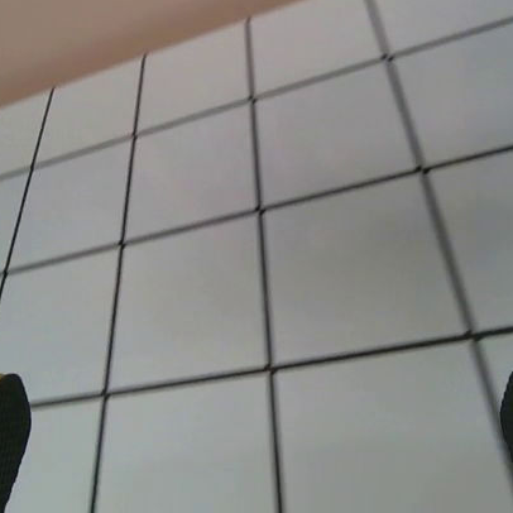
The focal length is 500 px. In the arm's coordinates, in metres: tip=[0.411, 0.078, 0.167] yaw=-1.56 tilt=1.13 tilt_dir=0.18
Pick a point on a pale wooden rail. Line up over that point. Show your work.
Pale wooden rail: pixel (102, 20)
Spot straight below the gripper: (389, 500)
Error right in the image ≈ -0.182 m
Error up in the image ≈ 0.377 m
Image right, in the arm's axes = (cos(yaw), sin(yaw)) = (cos(-1.56), sin(-1.56)) = (0.011, -1.000)
Image up, in the arm's axes = (-sin(yaw), cos(yaw)) = (1.000, 0.011)
Move = error right × image right + error up × image up = -0.182 × (0.011, -1.000) + 0.377 × (1.000, 0.011) = (0.375, 0.186) m
Target = tip + move = (0.411, 0.078) + (0.375, 0.186) = (0.786, 0.264) m
Length of the move = √(0.375² + 0.186²) = 0.419 m
Lined up already (within 0.02 m)? 0.419 ≥ 0.02, so no
